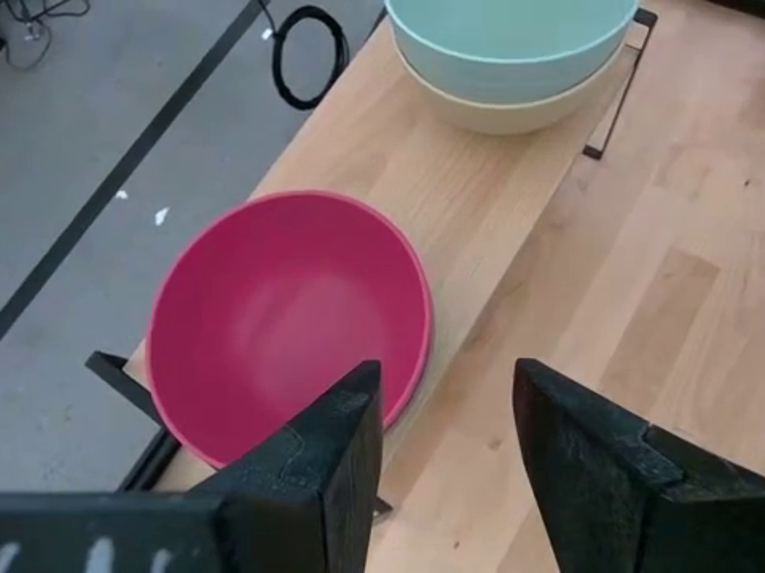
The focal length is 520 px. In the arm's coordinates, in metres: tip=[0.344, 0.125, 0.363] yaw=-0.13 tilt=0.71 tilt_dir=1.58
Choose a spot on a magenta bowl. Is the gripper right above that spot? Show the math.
Magenta bowl: at (290, 323)
Spot straight below the gripper: (475, 454)
Error right in the image: about -0.104 m
Error up in the image: about 0.067 m
Image right, in the arm's axes = (cos(yaw), sin(yaw)) = (cos(-0.13), sin(-0.13)) = (0.992, -0.130)
Image up, in the arm's axes = (-sin(yaw), cos(yaw)) = (0.130, 0.992)
Move = error right * image right + error up * image up = -0.104 * (0.992, -0.130) + 0.067 * (0.130, 0.992) = (-0.094, 0.080) m
New position = tip + move = (0.344, 0.125) + (-0.094, 0.080) = (0.250, 0.205) m
Distance to move = sqrt((-0.094)^2 + 0.080^2) = 0.123 m
Lined up (within 0.02 m)? 0.123 >= 0.02, so no
